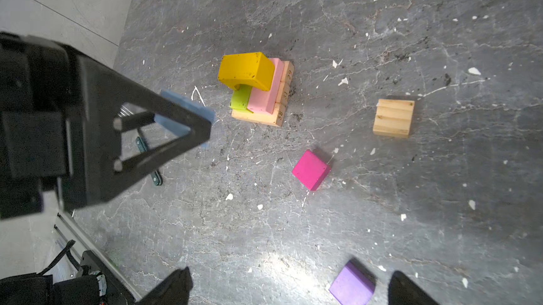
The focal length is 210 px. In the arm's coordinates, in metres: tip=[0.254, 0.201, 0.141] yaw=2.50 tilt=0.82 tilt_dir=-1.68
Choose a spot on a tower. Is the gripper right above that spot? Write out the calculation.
Tower: pixel (260, 91)
Going straight down, the gripper lands at: (349, 240)
Error right in the image ~ -0.087 m
Error up in the image ~ 0.155 m
Image right, in the arm's axes = (cos(yaw), sin(yaw)) = (cos(2.50), sin(2.50)) = (-0.801, 0.598)
Image up, in the arm's axes = (-sin(yaw), cos(yaw)) = (-0.598, -0.801)
Move = error right * image right + error up * image up = -0.087 * (-0.801, 0.598) + 0.155 * (-0.598, -0.801) = (-0.023, -0.176) m
New position = tip + move = (0.254, 0.201) + (-0.023, -0.176) = (0.231, 0.025) m
Distance to move = sqrt((-0.023)**2 + (-0.176)**2) = 0.177 m
Lined up (within 0.02 m)? 0.177 >= 0.02, so no
